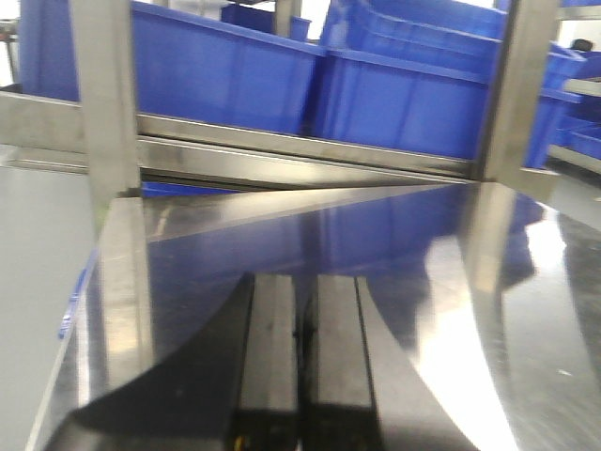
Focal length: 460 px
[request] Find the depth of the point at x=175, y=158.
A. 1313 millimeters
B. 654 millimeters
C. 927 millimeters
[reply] B
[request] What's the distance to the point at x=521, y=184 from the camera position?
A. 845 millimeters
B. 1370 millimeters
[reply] A
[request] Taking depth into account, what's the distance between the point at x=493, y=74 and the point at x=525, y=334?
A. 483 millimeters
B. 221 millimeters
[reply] A
